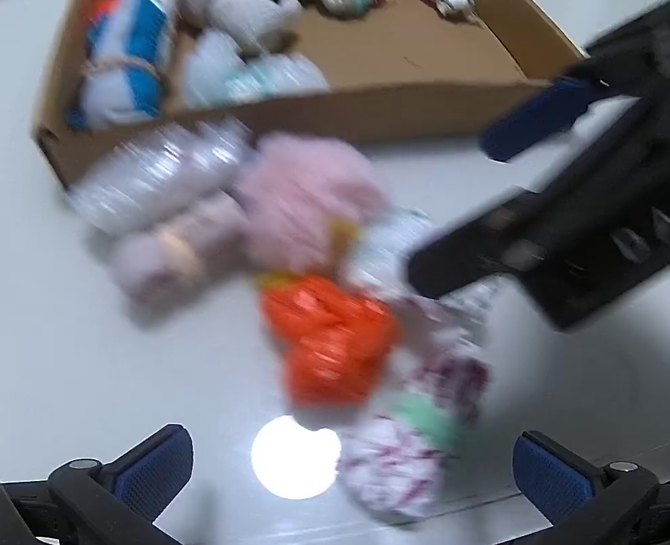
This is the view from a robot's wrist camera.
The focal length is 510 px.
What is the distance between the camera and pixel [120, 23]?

22.8 centimetres

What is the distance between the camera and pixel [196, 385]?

20.0 centimetres

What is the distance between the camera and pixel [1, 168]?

26.0 centimetres

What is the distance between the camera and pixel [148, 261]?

19.1 centimetres

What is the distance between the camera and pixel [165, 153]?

20.6 centimetres

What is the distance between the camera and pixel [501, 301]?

22.2 centimetres

